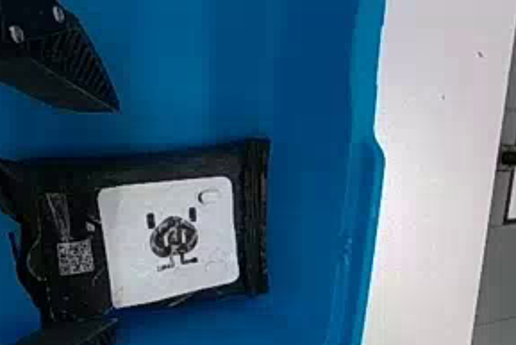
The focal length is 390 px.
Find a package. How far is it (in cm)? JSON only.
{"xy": [88, 224], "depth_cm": 16.7}
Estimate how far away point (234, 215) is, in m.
0.204
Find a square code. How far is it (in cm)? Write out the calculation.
Pixel: (75, 258)
Opposite edges: (74, 241), (77, 275)
Apparent size = sqrt((77 - 74)^2 + (275 - 241)^2) = 34 px
Actual size ≈ 1.4 cm
Depth = focal length * actual size / apparent size = 390 * 1.4 / 34 = 16.1 cm
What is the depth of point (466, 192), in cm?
30.3
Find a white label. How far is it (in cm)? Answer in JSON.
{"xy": [172, 242], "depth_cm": 18.5}
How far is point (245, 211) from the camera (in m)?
0.212
